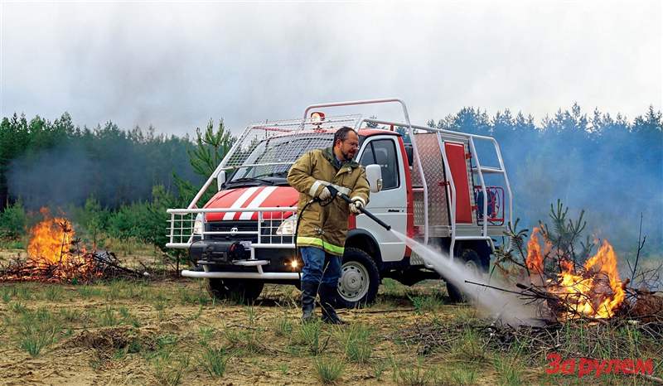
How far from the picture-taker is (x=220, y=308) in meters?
8.35

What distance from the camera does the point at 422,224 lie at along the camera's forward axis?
9812 millimetres

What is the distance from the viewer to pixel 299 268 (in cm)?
744

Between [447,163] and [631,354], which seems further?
[447,163]

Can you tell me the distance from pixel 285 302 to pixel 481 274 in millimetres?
3298

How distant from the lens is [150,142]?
3984 centimetres

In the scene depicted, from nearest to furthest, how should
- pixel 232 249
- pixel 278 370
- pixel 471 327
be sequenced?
pixel 278 370
pixel 471 327
pixel 232 249

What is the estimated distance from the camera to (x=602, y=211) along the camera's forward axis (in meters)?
28.6

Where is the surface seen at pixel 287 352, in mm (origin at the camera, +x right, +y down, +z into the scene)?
(-345, 1243, 5664)

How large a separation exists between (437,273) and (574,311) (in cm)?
431

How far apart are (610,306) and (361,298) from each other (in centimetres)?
345

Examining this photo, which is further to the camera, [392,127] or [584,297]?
[392,127]

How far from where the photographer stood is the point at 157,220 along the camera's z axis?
44.2 ft

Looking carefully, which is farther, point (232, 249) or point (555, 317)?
point (232, 249)

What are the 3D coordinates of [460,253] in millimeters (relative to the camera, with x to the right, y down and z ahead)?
(1889, 881, 10656)

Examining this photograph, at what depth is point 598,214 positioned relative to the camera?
89.5ft

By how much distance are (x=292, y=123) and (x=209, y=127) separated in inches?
115

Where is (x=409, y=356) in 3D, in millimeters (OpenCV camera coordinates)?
(604, 1262, 5605)

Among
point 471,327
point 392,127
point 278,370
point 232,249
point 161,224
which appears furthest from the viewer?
point 161,224

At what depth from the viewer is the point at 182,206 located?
12.6 m

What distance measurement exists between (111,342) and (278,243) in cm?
280

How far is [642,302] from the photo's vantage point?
6.01 meters

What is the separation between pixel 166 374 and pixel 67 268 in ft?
25.0
